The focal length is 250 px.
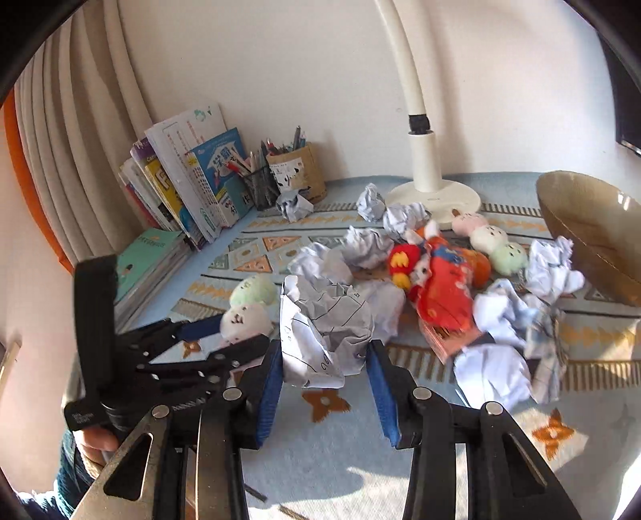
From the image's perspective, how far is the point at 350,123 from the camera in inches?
15.90

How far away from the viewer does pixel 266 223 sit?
19.39 inches

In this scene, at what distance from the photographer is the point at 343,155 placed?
0.461 meters

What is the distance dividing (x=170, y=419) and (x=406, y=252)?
0.774 ft

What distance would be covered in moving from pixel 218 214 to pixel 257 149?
7.28 inches

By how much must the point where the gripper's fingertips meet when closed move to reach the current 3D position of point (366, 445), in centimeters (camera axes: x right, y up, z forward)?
(3.2, -8.6, 2.7)

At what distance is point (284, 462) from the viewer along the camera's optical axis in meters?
0.161

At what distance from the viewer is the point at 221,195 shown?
49.6 centimetres

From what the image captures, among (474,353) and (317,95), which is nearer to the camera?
(474,353)

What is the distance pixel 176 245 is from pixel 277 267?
28.6 centimetres

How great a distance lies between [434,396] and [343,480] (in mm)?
126

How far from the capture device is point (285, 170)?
43.3 cm

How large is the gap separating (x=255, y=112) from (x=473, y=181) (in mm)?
483

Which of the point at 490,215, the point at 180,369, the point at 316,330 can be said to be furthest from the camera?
the point at 490,215

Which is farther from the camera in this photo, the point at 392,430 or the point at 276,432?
the point at 276,432

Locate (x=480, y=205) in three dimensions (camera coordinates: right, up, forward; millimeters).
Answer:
(233, 117, 301)

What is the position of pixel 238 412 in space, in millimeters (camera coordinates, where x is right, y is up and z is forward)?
(-29, -43, 72)

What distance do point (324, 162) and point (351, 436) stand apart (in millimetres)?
502

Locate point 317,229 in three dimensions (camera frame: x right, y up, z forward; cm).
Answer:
(-0.9, 9.0, 40.6)

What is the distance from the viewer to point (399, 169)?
43.5 centimetres

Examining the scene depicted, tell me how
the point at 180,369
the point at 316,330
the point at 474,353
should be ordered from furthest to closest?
the point at 474,353 > the point at 180,369 > the point at 316,330

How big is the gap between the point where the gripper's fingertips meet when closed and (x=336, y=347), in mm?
12

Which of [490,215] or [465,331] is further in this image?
[490,215]

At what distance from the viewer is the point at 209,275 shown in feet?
1.353

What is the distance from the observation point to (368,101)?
0.355 meters

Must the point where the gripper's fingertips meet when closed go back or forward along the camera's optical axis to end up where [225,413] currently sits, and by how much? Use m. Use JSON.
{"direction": "back", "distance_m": 0.062}

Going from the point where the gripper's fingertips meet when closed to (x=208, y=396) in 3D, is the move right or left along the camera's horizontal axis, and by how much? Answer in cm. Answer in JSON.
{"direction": "left", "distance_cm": 6.9}
